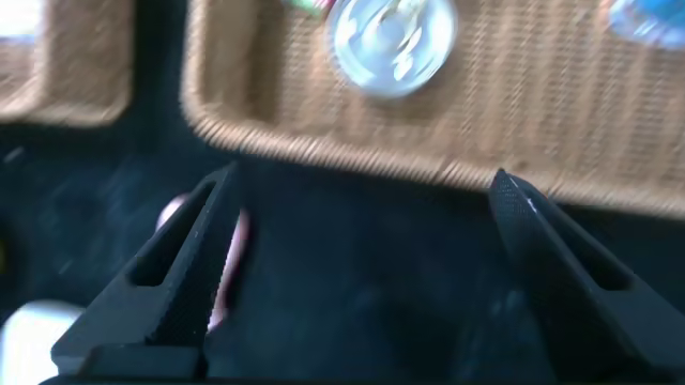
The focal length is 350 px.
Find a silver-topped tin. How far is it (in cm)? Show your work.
Position in the image: (393, 40)
Opposite edges: (330, 48), (452, 48)
Size in pixels = 452 - 330 = 122 px
True size ≈ 6.5 cm
Depth = focal length * true size / size in pixels = 350 * 6.5 / 122 = 18.6 cm
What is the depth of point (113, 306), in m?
0.075
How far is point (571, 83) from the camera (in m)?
0.219
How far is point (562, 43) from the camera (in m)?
0.217
